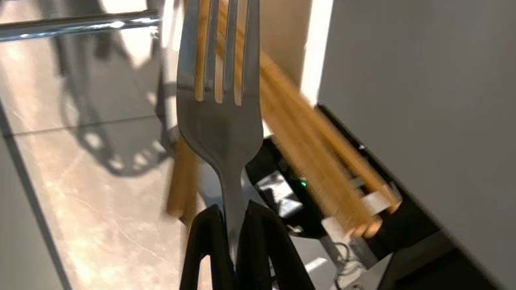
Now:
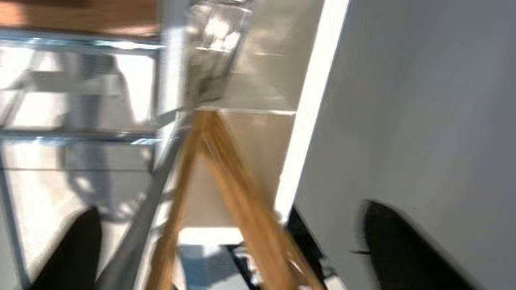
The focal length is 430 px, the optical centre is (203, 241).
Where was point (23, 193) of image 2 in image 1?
[35, 158]
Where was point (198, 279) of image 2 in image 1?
hidden
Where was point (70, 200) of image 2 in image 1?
[82, 158]
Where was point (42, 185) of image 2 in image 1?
[52, 146]
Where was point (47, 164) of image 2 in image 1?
[54, 122]
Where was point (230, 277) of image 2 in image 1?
hidden
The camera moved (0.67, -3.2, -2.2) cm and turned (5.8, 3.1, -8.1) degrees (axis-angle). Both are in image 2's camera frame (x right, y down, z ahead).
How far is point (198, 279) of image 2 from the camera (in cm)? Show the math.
In image 1: hidden, so can't triangulate
Estimated depth ≈ 76.1 cm
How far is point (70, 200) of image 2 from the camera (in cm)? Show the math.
In image 1: (82, 158)
Lens distortion: small
Without the rotation = (82, 158) rotated by (-5.8, -3.1, 8.1) degrees = (69, 184)
Shift in y = 184 - 200 = -16 px
Pixels from centre = 184 - 241 = -57 px
Depth = (focal length · move down - pixels from centre · move ahead) / shift = (430 · (-3.2) - (-57) · (-2.2)) / (-16) = (-1376 - 125.4) / (-16) = -1501.4 / (-16) = 93.8 cm
